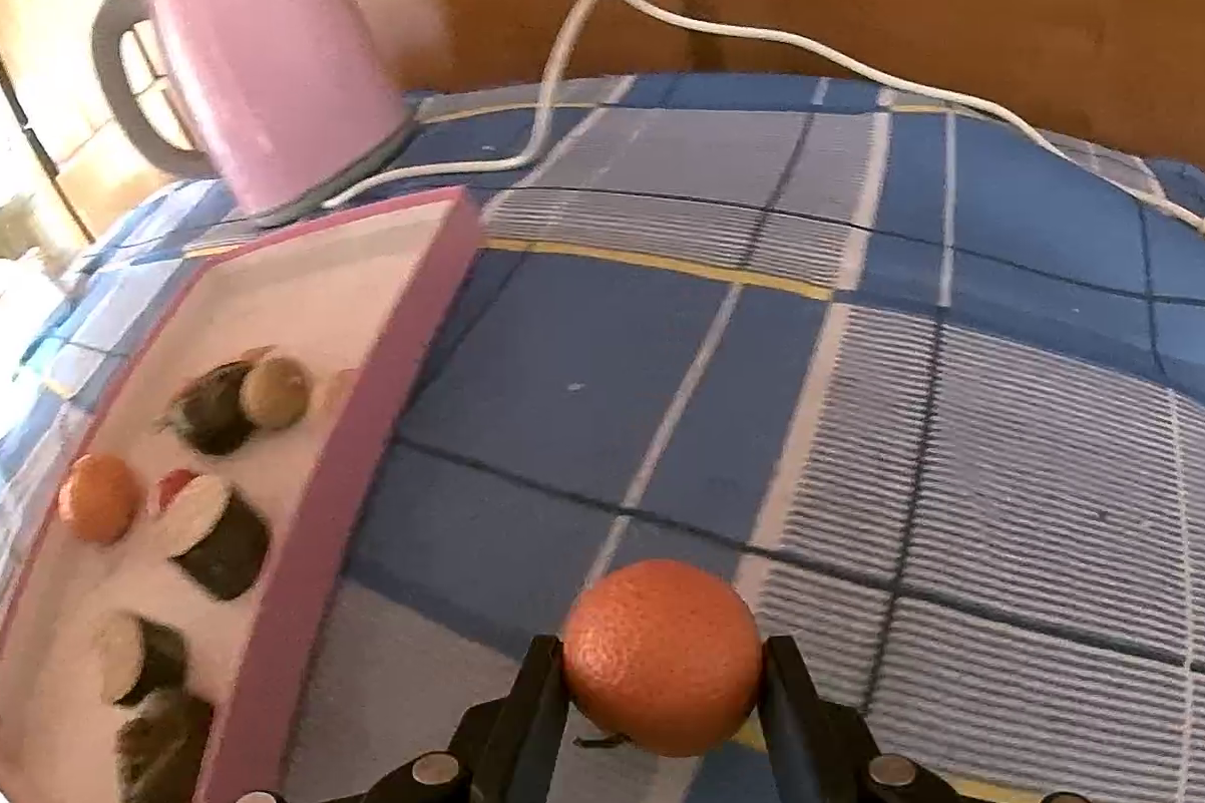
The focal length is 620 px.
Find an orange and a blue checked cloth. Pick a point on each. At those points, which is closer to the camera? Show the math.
Orange: at (661, 640), depth ≈ 9.7 cm
Blue checked cloth: at (1112, 517), depth ≈ 14.4 cm
Comparison: 9.7 < 14.4
Closer to the camera: orange
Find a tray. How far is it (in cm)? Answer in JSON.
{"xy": [354, 287], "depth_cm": 24.8}
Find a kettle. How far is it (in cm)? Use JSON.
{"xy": [293, 106], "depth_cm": 27.5}
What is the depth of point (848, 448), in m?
0.171
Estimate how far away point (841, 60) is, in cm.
27.1
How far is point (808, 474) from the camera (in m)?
0.168
